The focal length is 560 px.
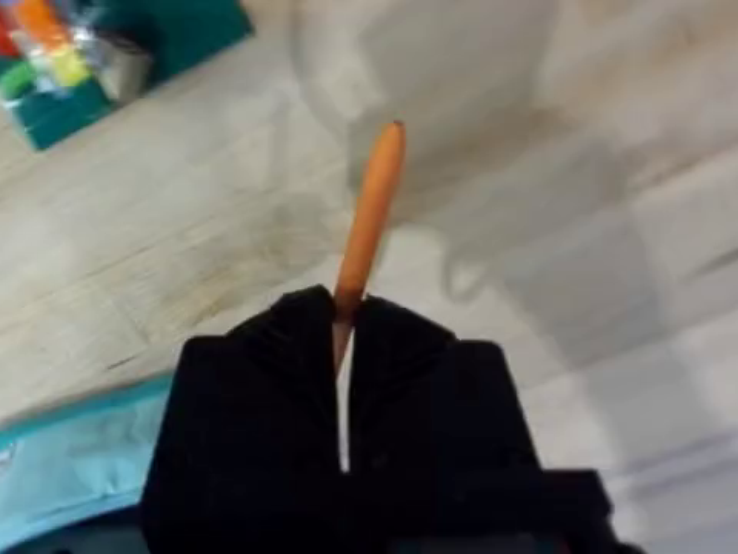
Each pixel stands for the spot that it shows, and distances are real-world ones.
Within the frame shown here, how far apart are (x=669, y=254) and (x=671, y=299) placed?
0.029 m

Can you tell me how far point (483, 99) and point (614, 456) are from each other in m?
0.253

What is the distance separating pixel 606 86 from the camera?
0.307m

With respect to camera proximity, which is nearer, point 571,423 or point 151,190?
point 151,190

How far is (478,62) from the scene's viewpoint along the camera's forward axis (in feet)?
1.007

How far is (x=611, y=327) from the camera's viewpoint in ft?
1.172

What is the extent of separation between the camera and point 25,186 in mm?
354

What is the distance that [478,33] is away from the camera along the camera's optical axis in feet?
0.989

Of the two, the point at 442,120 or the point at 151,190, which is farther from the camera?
the point at 151,190

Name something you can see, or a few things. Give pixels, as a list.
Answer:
- pen [366,217]

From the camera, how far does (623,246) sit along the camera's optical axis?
0.338 meters

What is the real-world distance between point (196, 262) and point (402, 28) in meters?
0.191

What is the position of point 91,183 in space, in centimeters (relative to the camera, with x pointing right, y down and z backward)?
(-17.8, -6.0, -35.0)

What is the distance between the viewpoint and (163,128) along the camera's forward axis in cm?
33.3

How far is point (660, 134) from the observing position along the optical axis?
0.314 meters

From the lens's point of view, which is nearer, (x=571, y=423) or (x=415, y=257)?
(x=415, y=257)

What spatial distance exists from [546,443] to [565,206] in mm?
165

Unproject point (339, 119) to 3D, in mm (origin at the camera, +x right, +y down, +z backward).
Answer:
(-18, -91, -324)
